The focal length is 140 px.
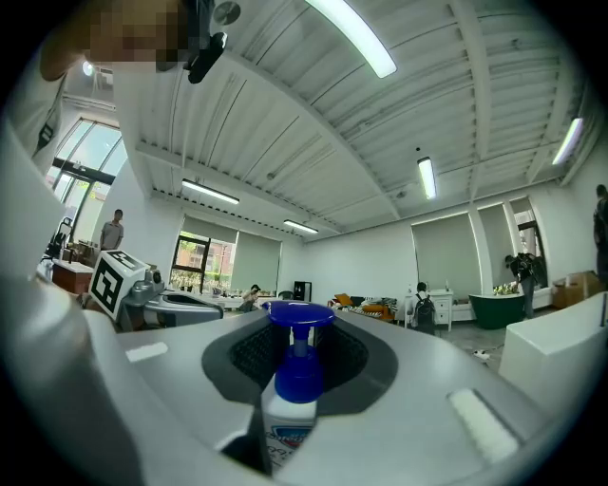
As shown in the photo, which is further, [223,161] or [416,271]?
[416,271]

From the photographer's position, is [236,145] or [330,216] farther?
[330,216]

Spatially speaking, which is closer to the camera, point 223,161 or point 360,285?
point 223,161

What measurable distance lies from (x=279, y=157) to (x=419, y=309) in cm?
335.5

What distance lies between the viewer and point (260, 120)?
1476mm

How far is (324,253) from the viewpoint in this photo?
527.3 cm

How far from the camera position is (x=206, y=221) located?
157.49 inches

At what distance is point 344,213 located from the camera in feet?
12.46

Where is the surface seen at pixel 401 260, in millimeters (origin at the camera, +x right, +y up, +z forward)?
(2586, -581, 3368)

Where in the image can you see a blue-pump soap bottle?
(300,374)

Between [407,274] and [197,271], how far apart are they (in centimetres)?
583.1

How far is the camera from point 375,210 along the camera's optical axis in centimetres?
350.7

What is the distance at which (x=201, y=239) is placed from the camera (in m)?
3.86

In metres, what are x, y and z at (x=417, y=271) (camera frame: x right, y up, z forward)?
(2.842, -0.833, 3.002)

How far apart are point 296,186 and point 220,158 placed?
1515 millimetres

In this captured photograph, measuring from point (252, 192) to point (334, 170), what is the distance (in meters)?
1.70

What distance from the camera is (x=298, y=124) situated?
61.06 inches

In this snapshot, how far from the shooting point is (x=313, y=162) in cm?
219.4
